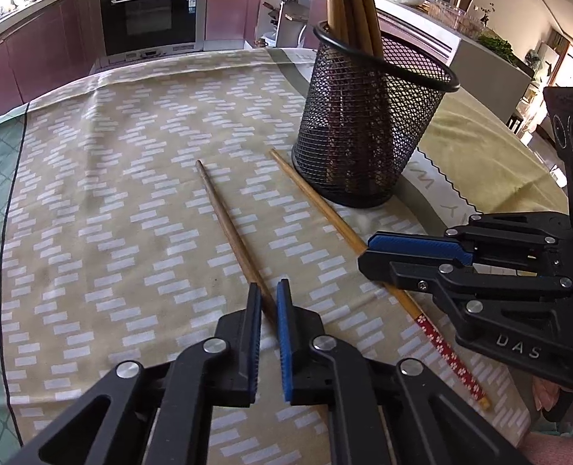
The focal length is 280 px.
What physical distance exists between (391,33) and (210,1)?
1.697 meters

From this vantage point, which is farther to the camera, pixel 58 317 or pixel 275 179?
pixel 275 179

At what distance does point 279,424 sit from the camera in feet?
0.337

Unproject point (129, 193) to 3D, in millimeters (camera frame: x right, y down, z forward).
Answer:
(-97, -23, 155)

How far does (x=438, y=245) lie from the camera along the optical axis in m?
0.133

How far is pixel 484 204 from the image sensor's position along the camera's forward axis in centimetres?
21.2

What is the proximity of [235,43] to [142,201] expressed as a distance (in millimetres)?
2418

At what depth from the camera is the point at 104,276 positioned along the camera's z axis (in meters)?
0.123

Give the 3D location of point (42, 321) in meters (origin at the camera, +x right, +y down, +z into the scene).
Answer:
(-0.124, 0.049, 0.099)

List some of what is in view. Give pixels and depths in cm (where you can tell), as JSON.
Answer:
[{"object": "black mesh holder", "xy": [366, 128]}, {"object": "darker chopstick", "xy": [226, 228], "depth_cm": 15.3}, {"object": "oven", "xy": [151, 13], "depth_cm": 145.5}, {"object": "table", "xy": [105, 196], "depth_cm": 15.0}]

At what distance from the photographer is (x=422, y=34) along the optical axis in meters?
0.580

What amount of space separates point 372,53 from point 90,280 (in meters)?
0.209

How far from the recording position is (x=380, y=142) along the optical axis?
0.143 m

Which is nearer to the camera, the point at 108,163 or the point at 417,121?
the point at 417,121

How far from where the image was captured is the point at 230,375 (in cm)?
7.3

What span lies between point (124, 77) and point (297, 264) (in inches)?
9.42

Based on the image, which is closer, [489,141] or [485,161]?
[485,161]

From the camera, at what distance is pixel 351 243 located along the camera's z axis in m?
0.164
